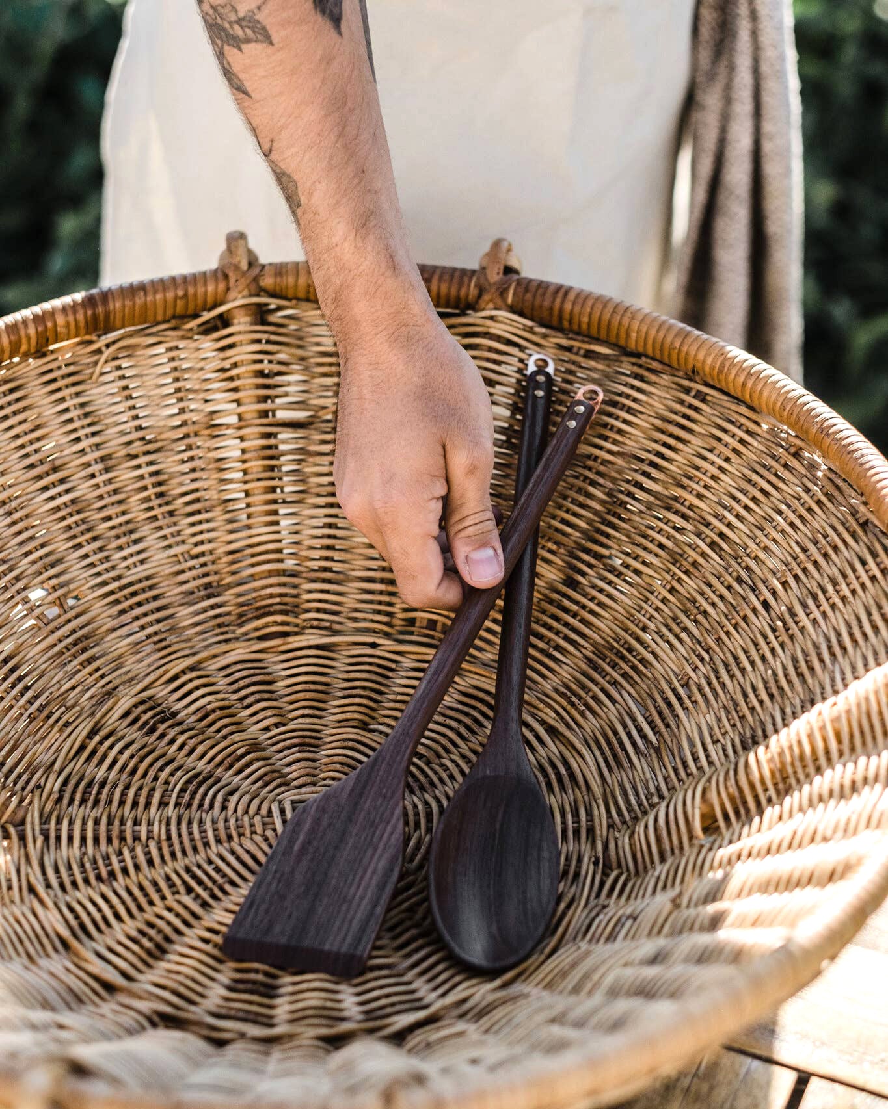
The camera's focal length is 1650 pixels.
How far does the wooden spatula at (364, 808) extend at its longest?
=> ~31 cm
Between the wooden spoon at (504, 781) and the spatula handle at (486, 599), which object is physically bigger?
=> The wooden spoon
